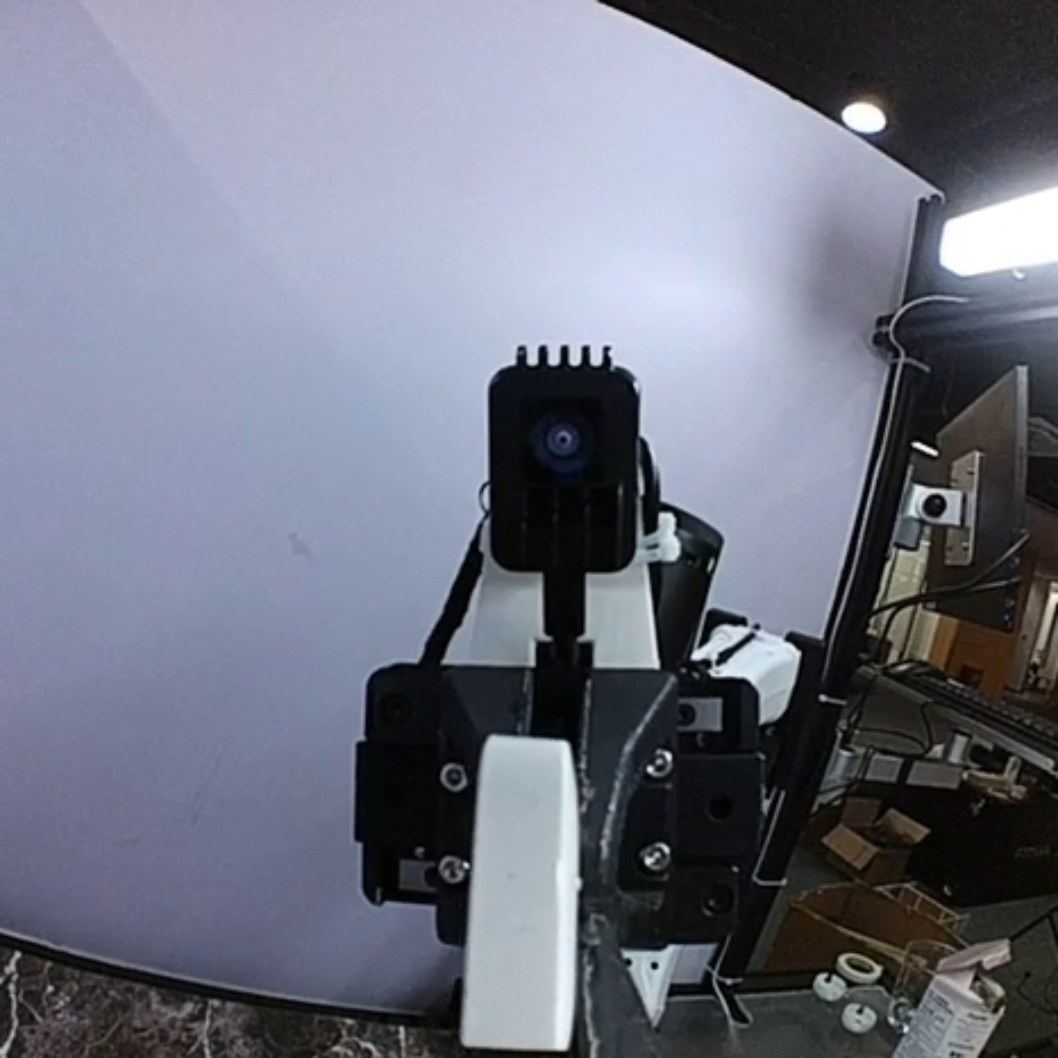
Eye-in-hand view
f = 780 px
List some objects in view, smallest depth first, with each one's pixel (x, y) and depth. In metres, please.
1. black monitor: [981, 452]; 0.661 m
2. tape roll: [857, 1018]; 0.714 m
3. tape roll: [829, 986]; 0.782 m
4. tape roll: [857, 968]; 0.830 m
5. cardboard box: [827, 922]; 1.770 m
6. cardboard box: [866, 845]; 2.994 m

